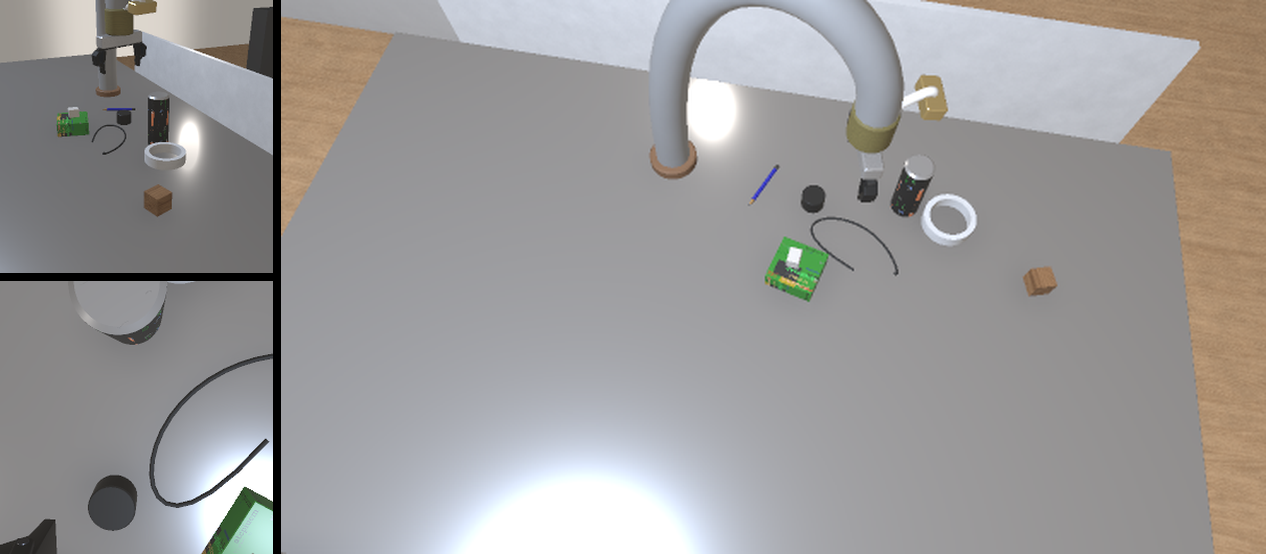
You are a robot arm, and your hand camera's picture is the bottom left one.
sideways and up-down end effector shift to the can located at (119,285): left by 2 centimeters, up by 12 centimeters
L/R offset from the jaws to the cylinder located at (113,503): left by 4 centimeters
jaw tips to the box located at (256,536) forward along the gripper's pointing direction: 14 centimeters
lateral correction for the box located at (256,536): right
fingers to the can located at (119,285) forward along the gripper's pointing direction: 4 centimeters
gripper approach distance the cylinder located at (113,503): 15 centimeters
